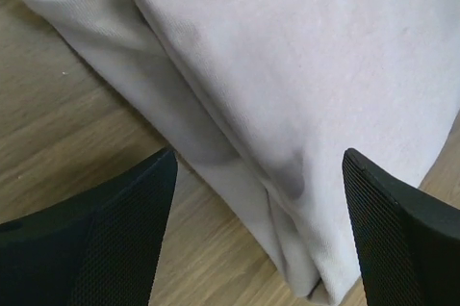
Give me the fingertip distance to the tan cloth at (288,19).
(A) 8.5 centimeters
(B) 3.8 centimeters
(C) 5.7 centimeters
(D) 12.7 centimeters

C

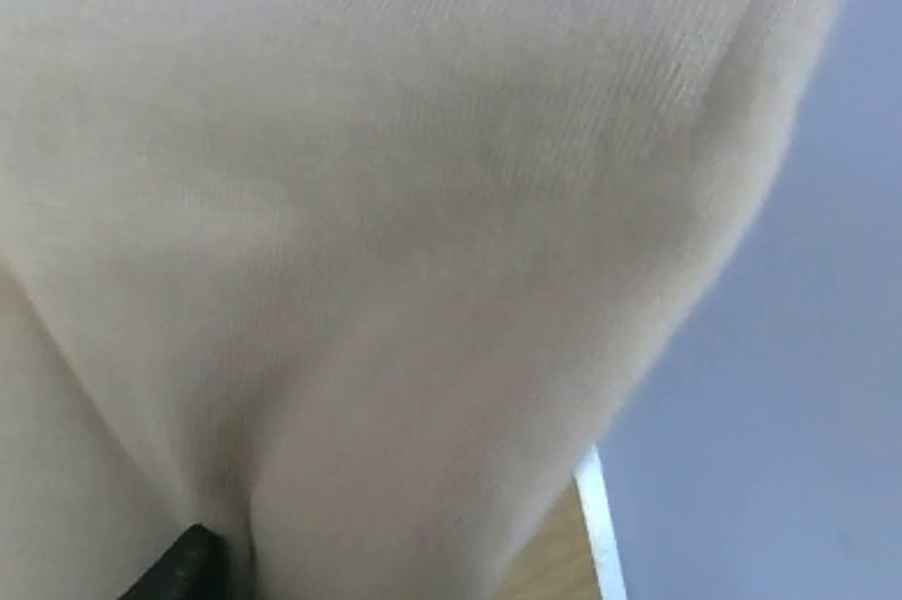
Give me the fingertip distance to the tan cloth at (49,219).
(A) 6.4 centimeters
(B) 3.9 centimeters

A

